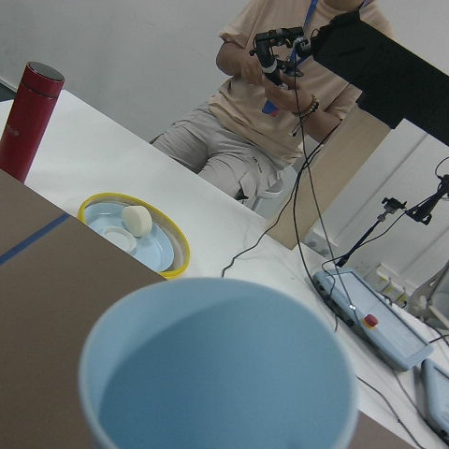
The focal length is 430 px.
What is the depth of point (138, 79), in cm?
246.9
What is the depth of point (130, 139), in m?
1.256
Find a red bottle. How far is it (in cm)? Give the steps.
Pixel: (40, 84)
Edge pixels: (10, 114), (45, 128)
Apparent size = sqrt((45 - 10)^2 + (128 - 114)^2) = 38 px
Actual size: about 6.0 cm
Distance from the camera = focal length * actual size / apparent size = 430 * 6.0 / 38 = 67.9 cm
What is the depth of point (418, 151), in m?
2.215
